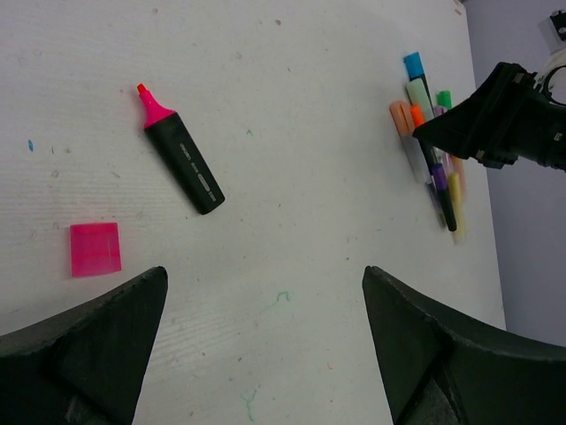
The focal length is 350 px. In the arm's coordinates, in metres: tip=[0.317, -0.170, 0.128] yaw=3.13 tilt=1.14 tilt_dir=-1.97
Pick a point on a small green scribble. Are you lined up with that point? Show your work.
Small green scribble: pixel (248, 400)
Where the gripper would land if lowered vertically: (164, 270)
Offset right in the image: about 0.075 m
Offset up in the image: about -0.103 m
Image right, in the arm's axes = (cos(yaw), sin(yaw)) = (cos(3.13), sin(3.13)) = (-1.000, 0.012)
Image up, in the arm's axes = (-sin(yaw), cos(yaw)) = (-0.012, -1.000)
Move = offset right * image right + offset up * image up = 0.075 * (-1.000, 0.012) + (-0.103) * (-0.012, -1.000) = (-0.074, 0.104) m
New position = tip + move = (0.317, -0.170) + (-0.074, 0.104) = (0.243, -0.066) m
Length of the move = sqrt((-0.074)^2 + 0.104^2) = 0.128 m
Lined up (within 0.02 m)? 0.128 >= 0.02, so no
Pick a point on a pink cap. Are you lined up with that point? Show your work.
Pink cap: pixel (95, 243)
Where the gripper would land if lowered vertically: (164, 270)
Offset right in the image: about -0.047 m
Offset up in the image: about 0.015 m
Image right, in the arm's axes = (cos(yaw), sin(yaw)) = (cos(3.13), sin(3.13)) = (-1.000, 0.012)
Image up, in the arm's axes = (-sin(yaw), cos(yaw)) = (-0.012, -1.000)
Move = offset right * image right + offset up * image up = -0.047 * (-1.000, 0.012) + 0.015 * (-0.012, -1.000) = (0.047, -0.016) m
New position = tip + move = (0.317, -0.170) + (0.047, -0.016) = (0.364, -0.186) m
Length of the move = sqrt(0.047^2 + (-0.016)^2) = 0.050 m
Lined up (within 0.02 m)? 0.050 >= 0.02, so no
